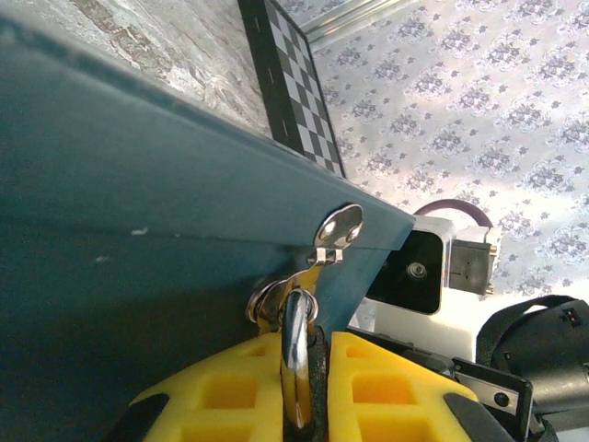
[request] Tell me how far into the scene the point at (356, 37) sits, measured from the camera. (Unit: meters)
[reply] It's about 0.737 meters away.
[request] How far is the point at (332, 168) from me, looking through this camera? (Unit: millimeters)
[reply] Approximately 603 millimeters.
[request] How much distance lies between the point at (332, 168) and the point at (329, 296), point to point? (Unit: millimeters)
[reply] About 494 millimeters, straight-line.
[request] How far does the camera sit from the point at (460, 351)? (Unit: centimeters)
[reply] Looks like 17.4 centimeters.
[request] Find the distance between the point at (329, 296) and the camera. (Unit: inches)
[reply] The depth is 4.9 inches.
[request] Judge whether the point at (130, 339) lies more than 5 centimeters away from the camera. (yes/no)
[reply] Yes
